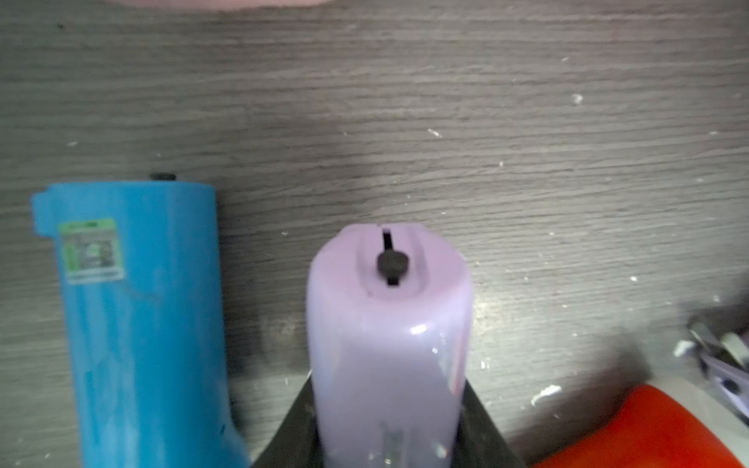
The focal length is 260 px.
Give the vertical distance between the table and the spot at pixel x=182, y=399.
0.027m.
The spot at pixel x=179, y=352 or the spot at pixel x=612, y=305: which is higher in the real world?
The spot at pixel x=179, y=352.
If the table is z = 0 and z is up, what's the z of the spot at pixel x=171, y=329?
0.026m.
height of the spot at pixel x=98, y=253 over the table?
0.029m.
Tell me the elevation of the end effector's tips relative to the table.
0.015m.
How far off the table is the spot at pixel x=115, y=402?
0.032m.
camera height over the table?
0.101m.
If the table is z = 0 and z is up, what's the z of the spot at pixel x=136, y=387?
0.031m.
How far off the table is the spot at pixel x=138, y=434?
0.032m.
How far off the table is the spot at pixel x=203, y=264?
0.017m.
